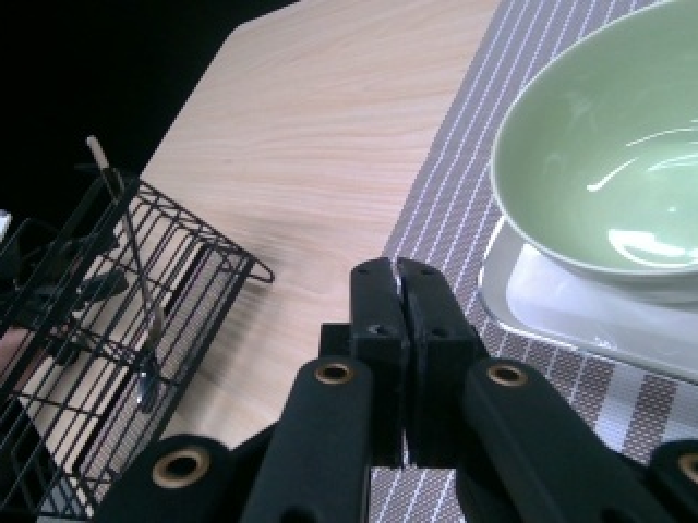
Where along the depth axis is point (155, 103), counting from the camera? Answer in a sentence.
The z-distance from the camera to point (155, 103) is 46.0 inches.
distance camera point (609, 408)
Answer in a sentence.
Measured from the camera, point (609, 408) is 7.7 inches away.
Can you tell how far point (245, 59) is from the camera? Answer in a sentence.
Looking through the camera, point (245, 59) is about 24.8 inches away.
